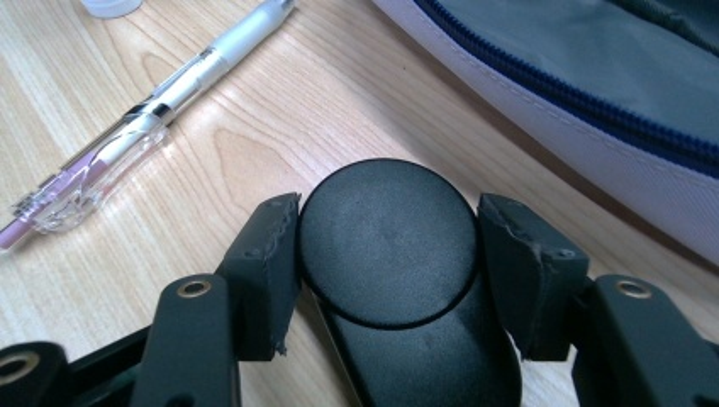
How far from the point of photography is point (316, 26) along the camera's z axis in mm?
166

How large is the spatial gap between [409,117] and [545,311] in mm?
89

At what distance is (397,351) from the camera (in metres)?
0.078

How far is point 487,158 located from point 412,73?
0.049m

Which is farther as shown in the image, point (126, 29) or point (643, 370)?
point (126, 29)

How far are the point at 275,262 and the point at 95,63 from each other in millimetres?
145

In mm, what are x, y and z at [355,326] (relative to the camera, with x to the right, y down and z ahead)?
(-1, 27, 81)

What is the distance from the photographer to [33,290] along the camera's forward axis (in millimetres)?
107

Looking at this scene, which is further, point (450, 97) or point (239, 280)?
point (450, 97)

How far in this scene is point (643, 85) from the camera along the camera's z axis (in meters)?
0.132

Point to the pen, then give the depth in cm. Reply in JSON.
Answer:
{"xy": [151, 117], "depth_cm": 12.8}

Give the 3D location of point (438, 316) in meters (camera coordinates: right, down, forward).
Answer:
(0.017, 0.025, 0.081)

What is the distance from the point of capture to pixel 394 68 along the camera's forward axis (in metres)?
0.152

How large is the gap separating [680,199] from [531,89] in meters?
0.044

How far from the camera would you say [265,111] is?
14.1 centimetres

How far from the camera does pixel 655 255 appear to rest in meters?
0.110

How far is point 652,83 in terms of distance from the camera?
13.2cm

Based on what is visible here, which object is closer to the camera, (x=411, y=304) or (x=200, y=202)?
(x=411, y=304)
